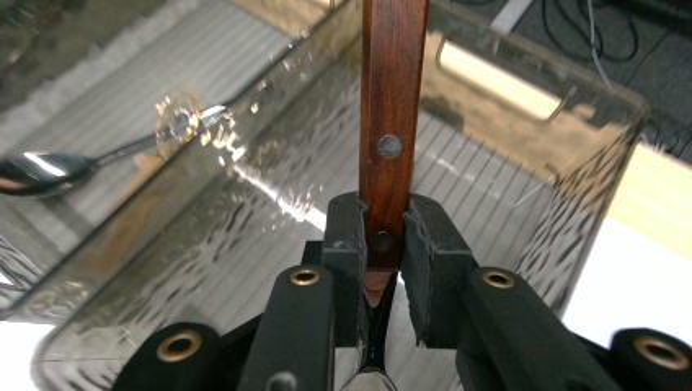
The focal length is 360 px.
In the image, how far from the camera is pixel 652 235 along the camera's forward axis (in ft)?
0.757

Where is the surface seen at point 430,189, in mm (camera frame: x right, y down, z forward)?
(57, -4, 241)

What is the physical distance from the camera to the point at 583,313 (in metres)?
0.210

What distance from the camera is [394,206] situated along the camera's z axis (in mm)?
90

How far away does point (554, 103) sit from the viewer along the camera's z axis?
21.3 cm

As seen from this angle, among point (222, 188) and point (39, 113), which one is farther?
point (39, 113)

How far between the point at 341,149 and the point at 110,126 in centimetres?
16.8

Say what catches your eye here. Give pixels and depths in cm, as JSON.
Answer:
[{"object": "spoon", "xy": [49, 173], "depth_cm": 21.9}, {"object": "brown riveted handle", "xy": [392, 98], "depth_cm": 8.0}]

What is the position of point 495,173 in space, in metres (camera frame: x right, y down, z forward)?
(0.104, -0.015, 0.248)

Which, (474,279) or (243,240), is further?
(243,240)

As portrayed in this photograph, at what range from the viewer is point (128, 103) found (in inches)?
10.31

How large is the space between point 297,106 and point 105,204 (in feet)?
0.461

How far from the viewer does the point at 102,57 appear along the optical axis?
26.3cm

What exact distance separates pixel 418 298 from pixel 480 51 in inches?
7.45

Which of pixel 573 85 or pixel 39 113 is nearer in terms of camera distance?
pixel 573 85

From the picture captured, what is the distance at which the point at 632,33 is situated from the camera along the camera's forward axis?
1.240 meters

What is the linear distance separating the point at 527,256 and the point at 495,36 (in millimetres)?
132

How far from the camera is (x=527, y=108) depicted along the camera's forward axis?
0.740ft
